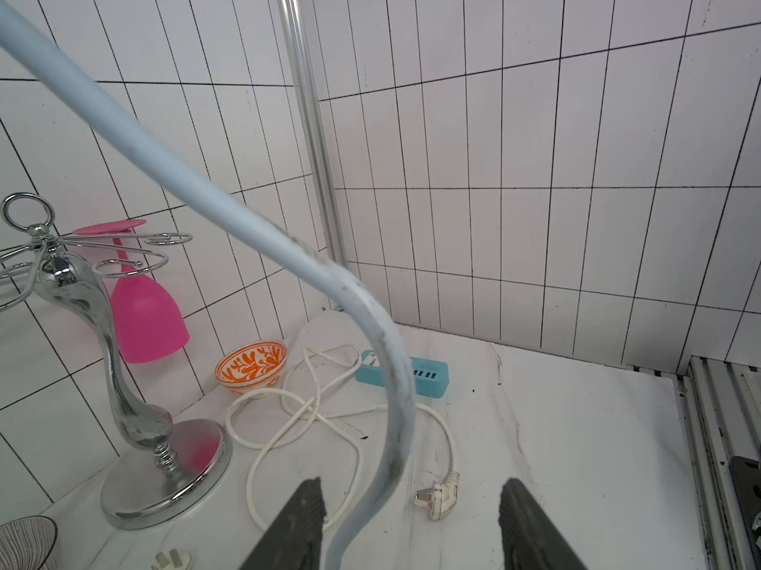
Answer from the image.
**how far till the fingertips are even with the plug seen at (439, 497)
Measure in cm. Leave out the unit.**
17.7

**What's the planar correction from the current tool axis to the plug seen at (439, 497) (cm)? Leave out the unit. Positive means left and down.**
(-3.8, 25.4)

